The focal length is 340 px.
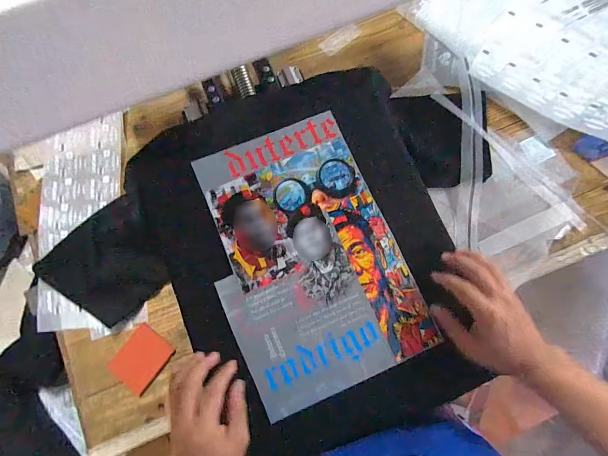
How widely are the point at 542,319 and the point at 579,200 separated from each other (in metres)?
0.511

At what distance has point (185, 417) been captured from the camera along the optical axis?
38.3 centimetres

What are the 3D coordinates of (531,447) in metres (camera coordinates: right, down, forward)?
(0.828, 0.796, 1.232)

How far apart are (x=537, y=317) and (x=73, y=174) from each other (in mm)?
1251

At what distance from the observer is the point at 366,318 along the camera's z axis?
1.558 ft

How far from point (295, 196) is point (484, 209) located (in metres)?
0.375

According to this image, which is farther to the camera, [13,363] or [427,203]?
[13,363]

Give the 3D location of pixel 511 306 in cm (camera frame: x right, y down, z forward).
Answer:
(24.9, 9.4, 40.7)

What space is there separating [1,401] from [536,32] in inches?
44.65

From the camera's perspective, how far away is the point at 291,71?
64.4cm

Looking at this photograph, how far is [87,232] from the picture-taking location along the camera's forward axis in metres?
0.617

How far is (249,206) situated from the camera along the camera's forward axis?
0.508 metres

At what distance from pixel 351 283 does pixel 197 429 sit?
10.18 inches

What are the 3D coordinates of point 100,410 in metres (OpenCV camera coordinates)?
(-0.350, 0.314, 0.582)

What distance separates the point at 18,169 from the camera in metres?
0.659

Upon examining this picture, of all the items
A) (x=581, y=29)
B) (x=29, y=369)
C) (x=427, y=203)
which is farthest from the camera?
(x=29, y=369)

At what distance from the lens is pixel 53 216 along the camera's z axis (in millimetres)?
627

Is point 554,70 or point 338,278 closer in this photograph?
point 338,278

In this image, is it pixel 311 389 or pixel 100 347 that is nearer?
pixel 311 389

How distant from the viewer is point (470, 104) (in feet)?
2.182

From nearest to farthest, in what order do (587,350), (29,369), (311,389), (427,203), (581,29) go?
(311,389) < (427,203) < (581,29) < (29,369) < (587,350)

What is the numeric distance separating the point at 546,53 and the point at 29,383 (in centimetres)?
112.4

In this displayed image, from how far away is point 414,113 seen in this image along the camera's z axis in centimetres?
65.6
